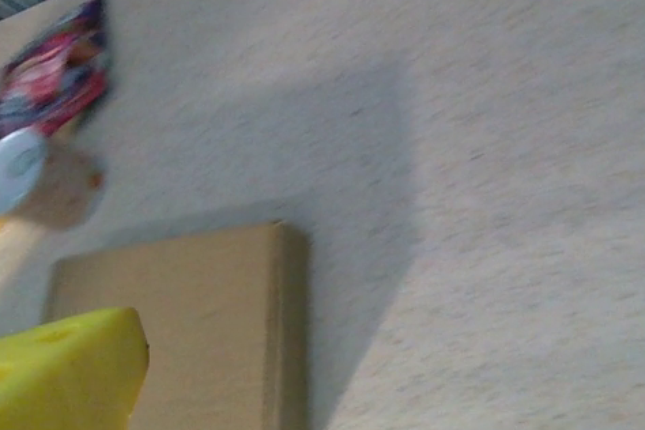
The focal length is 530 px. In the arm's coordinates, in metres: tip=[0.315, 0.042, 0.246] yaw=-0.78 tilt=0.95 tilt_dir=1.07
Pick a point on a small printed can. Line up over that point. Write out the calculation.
Small printed can: at (34, 178)
Spot straight below the gripper: (565, 370)
Offset right in the picture ≈ -0.384 m
Offset up in the picture ≈ 0.142 m
Picture right, in the arm's axes = (cos(yaw), sin(yaw)) = (cos(-0.78), sin(-0.78)) = (0.711, -0.703)
Picture up, in the arm's axes = (-sin(yaw), cos(yaw)) = (0.703, 0.711)
Move = offset right * picture right + offset up * picture up = -0.384 * (0.711, -0.703) + 0.142 * (0.703, 0.711) = (-0.173, 0.371) m
Goal = tip + move = (0.315, 0.042) + (-0.173, 0.371) = (0.142, 0.413) m
Length of the move = sqrt((-0.173)^2 + 0.371^2) = 0.409 m
Already lined up (within 0.02 m)? 0.409 >= 0.02, so no
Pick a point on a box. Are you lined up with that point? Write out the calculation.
Box: at (218, 298)
Spot straight below the gripper: (565, 370)
Offset right in the picture ≈ -0.206 m
Offset up in the picture ≈ 0.044 m
Picture right, in the arm's axes = (cos(yaw), sin(yaw)) = (cos(-0.78), sin(-0.78)) = (0.711, -0.703)
Picture up, in the arm's axes = (-sin(yaw), cos(yaw)) = (0.703, 0.711)
Move = offset right * picture right + offset up * picture up = -0.206 * (0.711, -0.703) + 0.044 * (0.703, 0.711) = (-0.116, 0.176) m
Goal = tip + move = (0.315, 0.042) + (-0.116, 0.176) = (0.199, 0.218) m
Length of the move = sqrt((-0.116)^2 + 0.176^2) = 0.211 m
Lined up (within 0.02 m)? 0.211 >= 0.02, so no
